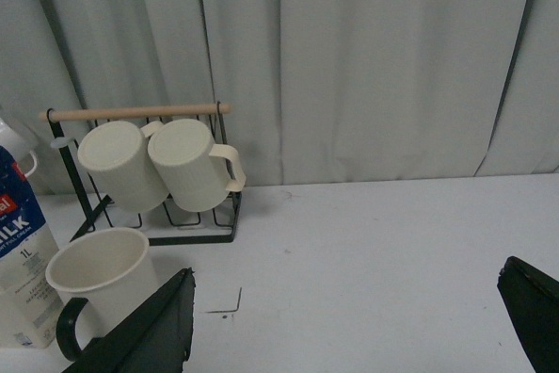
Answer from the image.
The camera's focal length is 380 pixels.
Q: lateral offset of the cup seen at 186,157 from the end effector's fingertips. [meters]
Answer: Left: 0.140 m.
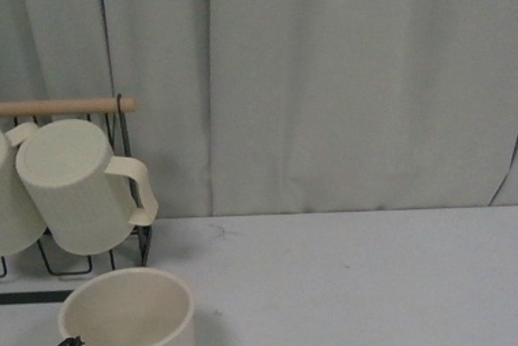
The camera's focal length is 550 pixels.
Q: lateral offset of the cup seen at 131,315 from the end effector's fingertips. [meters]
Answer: Left: 0.096 m.
